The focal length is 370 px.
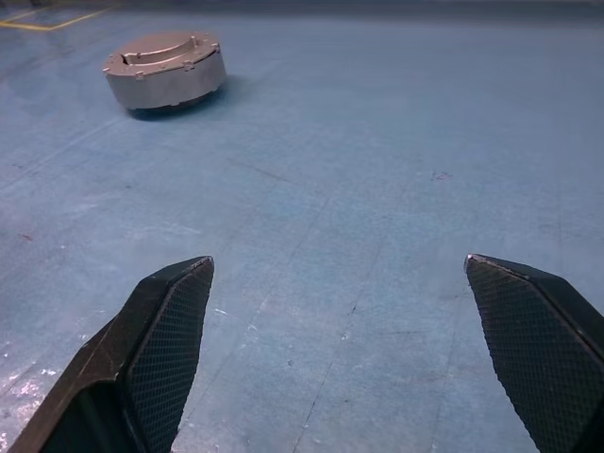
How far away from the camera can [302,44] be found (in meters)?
0.413

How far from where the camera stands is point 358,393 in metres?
0.127

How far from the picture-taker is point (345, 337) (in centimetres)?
14.3

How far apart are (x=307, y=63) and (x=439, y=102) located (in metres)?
0.149

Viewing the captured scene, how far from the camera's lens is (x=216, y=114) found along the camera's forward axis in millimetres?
297

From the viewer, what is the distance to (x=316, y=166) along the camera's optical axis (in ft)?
0.751

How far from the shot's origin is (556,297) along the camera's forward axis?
71mm

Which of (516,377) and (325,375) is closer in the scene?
(516,377)

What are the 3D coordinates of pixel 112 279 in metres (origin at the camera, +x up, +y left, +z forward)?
(-0.025, 0.086, 0.173)

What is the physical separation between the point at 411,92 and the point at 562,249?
7.06 inches

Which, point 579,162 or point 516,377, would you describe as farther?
point 579,162

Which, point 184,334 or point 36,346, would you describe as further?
point 36,346

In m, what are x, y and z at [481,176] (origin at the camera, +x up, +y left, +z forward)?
(0.028, -0.103, 0.207)

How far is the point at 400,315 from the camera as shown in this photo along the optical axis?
0.483 feet

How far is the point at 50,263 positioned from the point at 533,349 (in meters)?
0.204

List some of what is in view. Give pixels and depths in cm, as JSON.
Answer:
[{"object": "case", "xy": [167, 71], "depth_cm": 27.4}]

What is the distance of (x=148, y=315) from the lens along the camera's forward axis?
6.9 centimetres

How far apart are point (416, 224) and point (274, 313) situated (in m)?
0.084
